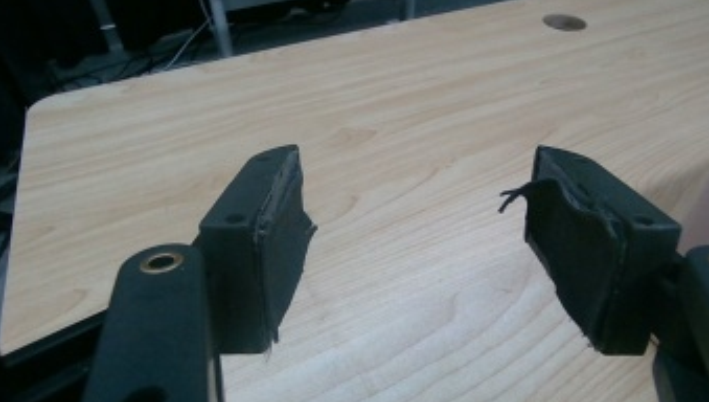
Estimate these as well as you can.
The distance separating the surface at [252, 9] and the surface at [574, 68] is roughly 1883 mm.
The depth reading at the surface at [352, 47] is 476 mm.
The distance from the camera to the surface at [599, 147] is 338 mm.
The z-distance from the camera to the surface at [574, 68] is 430 mm.
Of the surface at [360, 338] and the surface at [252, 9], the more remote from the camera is the surface at [252, 9].
